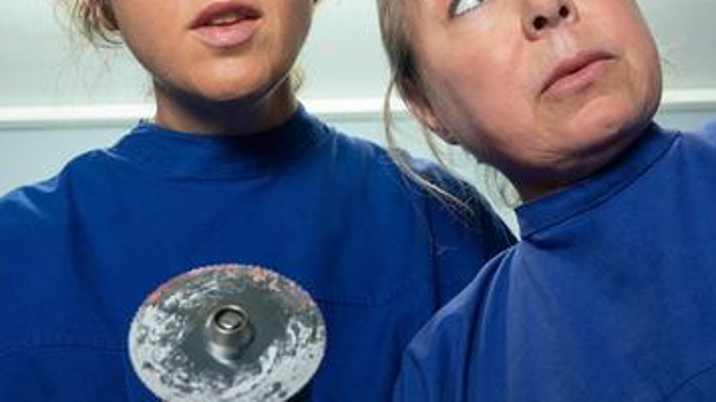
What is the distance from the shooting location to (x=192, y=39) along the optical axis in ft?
3.44

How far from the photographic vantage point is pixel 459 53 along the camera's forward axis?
1.08 metres

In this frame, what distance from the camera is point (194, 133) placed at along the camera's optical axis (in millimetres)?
1238

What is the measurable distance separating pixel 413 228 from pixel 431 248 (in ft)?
0.13

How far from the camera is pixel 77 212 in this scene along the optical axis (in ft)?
3.88

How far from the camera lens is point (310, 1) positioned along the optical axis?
116 centimetres

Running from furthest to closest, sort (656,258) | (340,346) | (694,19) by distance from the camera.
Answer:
1. (694,19)
2. (340,346)
3. (656,258)

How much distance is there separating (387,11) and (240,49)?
1.12ft

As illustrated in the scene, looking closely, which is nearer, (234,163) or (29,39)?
(234,163)

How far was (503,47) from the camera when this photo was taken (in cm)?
103

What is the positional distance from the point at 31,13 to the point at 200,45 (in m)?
2.11

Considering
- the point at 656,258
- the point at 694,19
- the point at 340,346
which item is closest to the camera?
the point at 656,258

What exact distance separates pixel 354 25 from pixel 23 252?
2030mm

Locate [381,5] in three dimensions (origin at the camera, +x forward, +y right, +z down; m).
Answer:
(1.33, 0.04, -0.32)

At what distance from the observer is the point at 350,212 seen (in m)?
1.23

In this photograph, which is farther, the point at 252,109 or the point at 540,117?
the point at 252,109

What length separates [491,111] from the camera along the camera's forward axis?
3.42 ft

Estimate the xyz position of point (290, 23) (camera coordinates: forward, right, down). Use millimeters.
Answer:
(1077, -87, -233)

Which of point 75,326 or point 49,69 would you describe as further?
point 49,69

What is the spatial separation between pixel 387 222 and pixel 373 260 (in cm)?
7

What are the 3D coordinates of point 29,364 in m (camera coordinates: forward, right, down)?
(1.03, -0.38, 0.19)

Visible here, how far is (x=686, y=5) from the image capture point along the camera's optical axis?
113 inches

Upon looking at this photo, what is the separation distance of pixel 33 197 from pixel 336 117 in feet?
6.79
